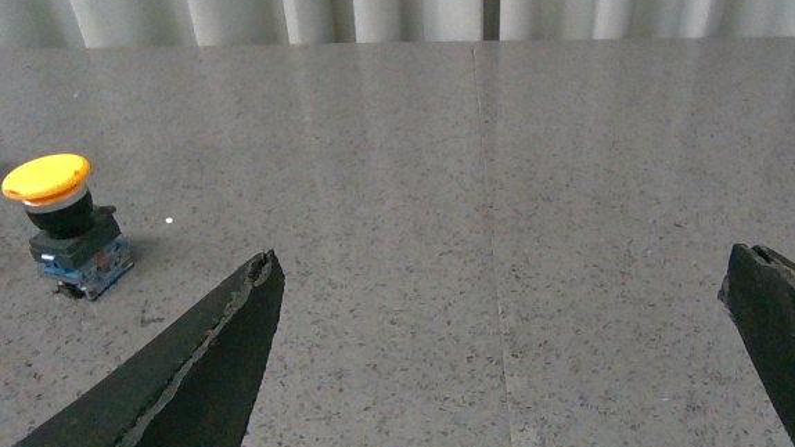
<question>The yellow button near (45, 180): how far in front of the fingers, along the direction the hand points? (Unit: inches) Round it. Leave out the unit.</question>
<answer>6</answer>
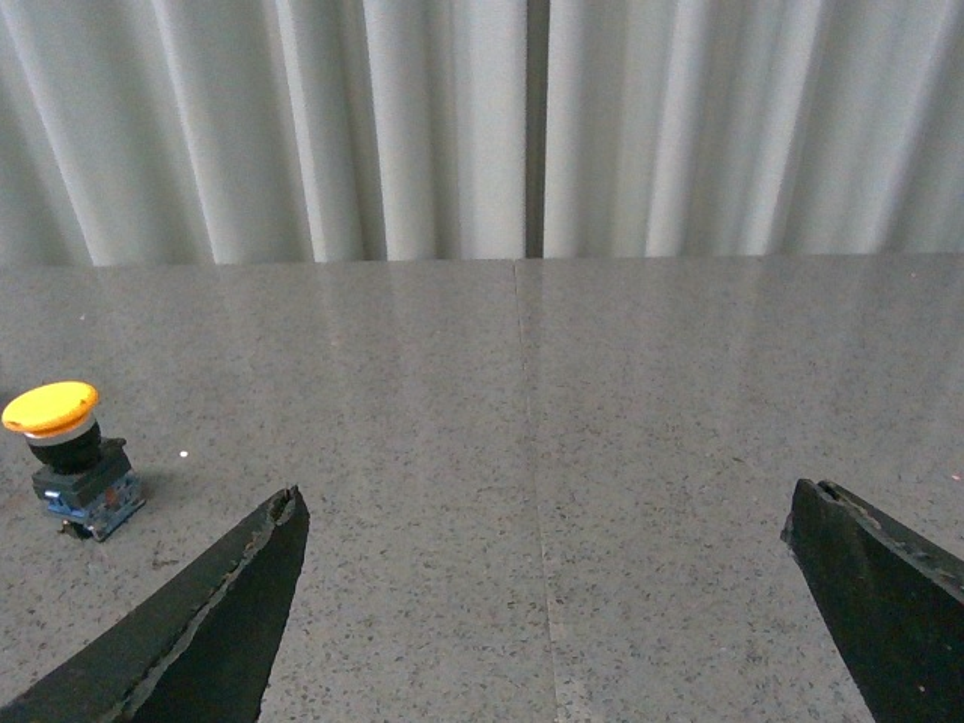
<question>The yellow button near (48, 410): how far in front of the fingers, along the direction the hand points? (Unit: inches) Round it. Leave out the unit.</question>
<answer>6</answer>
